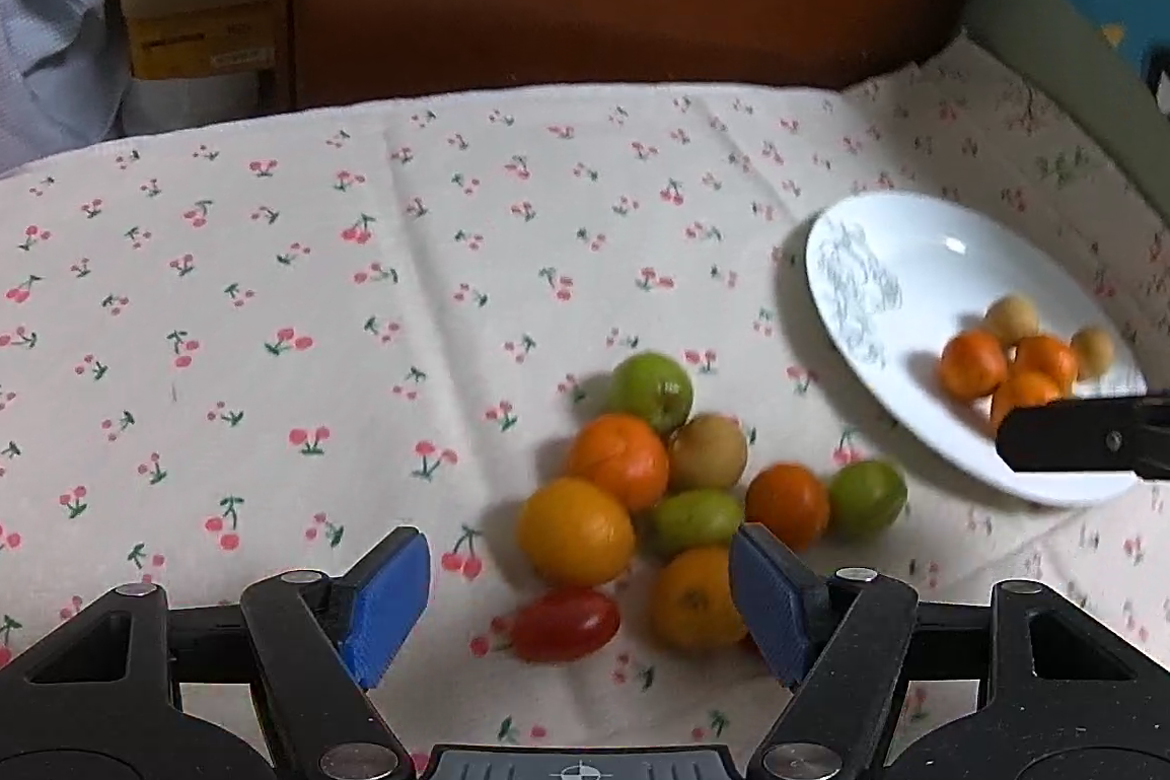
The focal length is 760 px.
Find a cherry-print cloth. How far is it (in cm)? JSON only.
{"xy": [226, 318], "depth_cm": 27.1}
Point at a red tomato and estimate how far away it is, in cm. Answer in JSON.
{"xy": [567, 623], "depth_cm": 20.4}
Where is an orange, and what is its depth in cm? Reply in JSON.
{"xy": [696, 595], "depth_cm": 20.6}
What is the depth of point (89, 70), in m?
0.48
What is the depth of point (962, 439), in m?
0.28
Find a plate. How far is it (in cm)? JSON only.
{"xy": [916, 288], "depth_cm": 35.8}
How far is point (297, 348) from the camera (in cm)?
26.9
